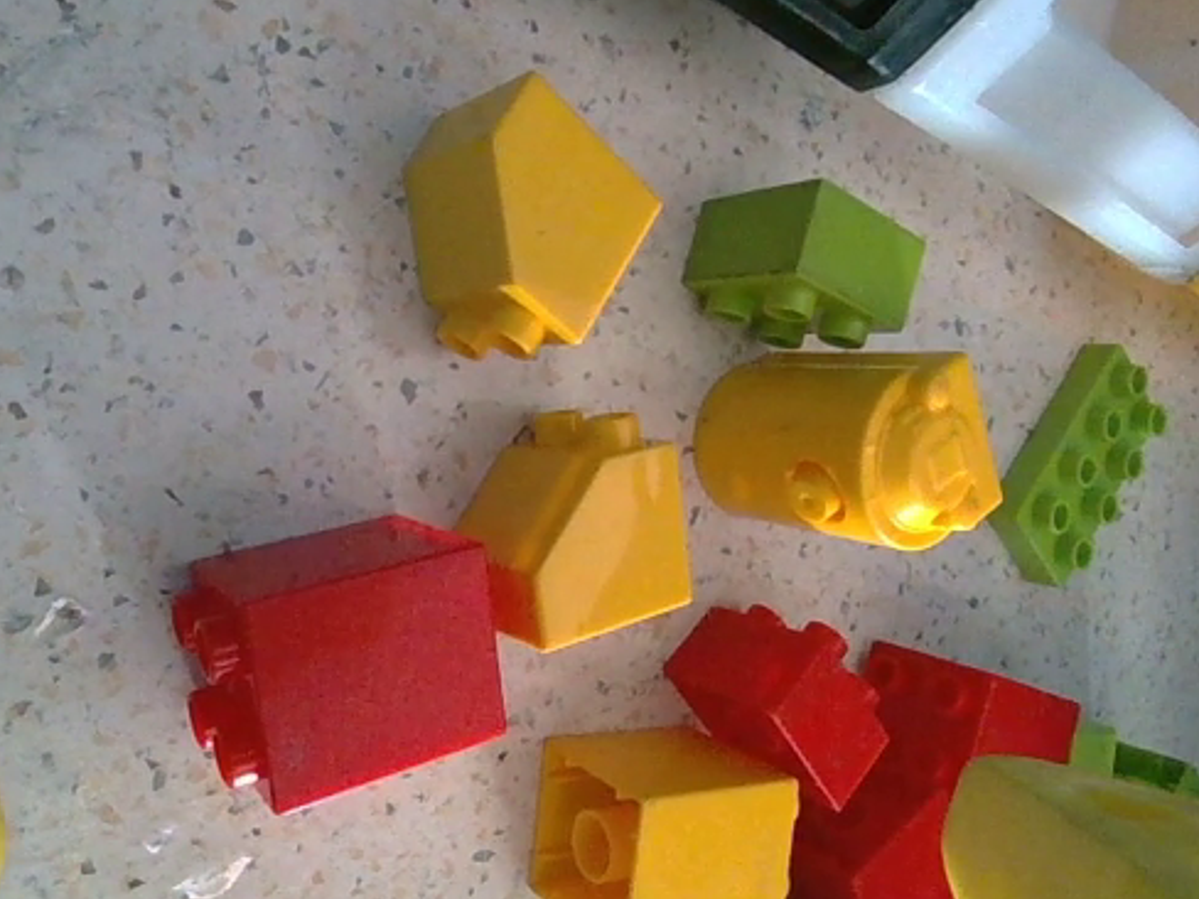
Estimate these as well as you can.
On screen, relative to the yellow brick at (667,848), is the red brick at (347,659) up or down?
A) up B) down
A)
Looking at the picture, would you say the red brick at (347,659) is left or right of the yellow brick at (667,848)?
A) left B) right
A)
In terms of width, is the red brick at (347,659) smaller than 8 cm?
A) Yes B) No
A)
